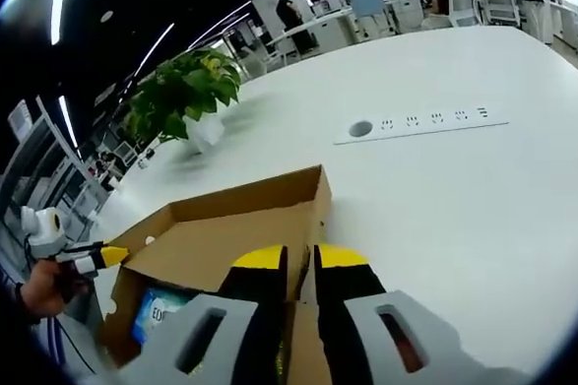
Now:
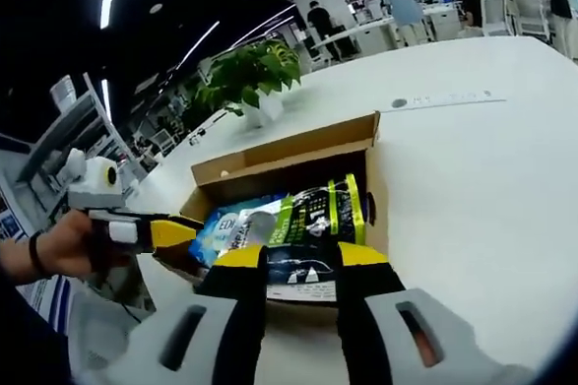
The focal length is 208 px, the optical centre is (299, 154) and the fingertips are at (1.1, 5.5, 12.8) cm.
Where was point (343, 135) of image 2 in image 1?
[279, 194]
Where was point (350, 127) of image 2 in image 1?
[290, 183]
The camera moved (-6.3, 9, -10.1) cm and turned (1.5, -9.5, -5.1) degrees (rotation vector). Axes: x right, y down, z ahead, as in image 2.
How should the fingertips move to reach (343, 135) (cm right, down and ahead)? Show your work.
Same point in image 1: (279, 194)
Lens distortion: small
With the camera's turn undone = (279, 194) rotated by (-1.5, 9.5, 5.1) degrees = (310, 199)
Disparity in y = 199 - 135 = 64 px
Pixels from centre = 199 - 154 = 45 px
Depth = (focal length * move down - pixels from centre * move ahead) / disparity = (208 * 9 - 45 * (-10.1)) / 64 = (1872 - (-454.5)) / 64 = 2326.5 / 64 = 36.4 cm
Right of the camera: about 7.8 cm
Down from the camera: about -3.5 cm
Offset = (right, down, depth) - fingertips = (7.8, -3.5, 36.4) - (1.1, 5.5, 12.8) = (6.7, -9.0, 23.6) cm
Would the fingertips close on that exact spot? no
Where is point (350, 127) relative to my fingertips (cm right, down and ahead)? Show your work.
Same point in image 1: (290, 183)
Lens distortion: small
With the camera's turn undone = (290, 183) rotated by (-1.5, 9.5, 5.1) degrees = (322, 189)
Disparity in y = 189 - 127 = 62 px
Pixels from centre = 189 - 154 = 35 px
Depth = (focal length * move down - pixels from centre * move ahead) / disparity = (208 * 9 - 35 * (-10.1)) / 62 = (1872 - (-353.5)) / 62 = 2225.5 / 62 = 35.9 cm
Right of the camera: about 9.0 cm
Down from the camera: about -4.8 cm
Offset = (right, down, depth) - fingertips = (9.0, -4.8, 35.9) - (1.1, 5.5, 12.8) = (7.9, -10.3, 23.1) cm
Would the fingertips close on that exact spot? no
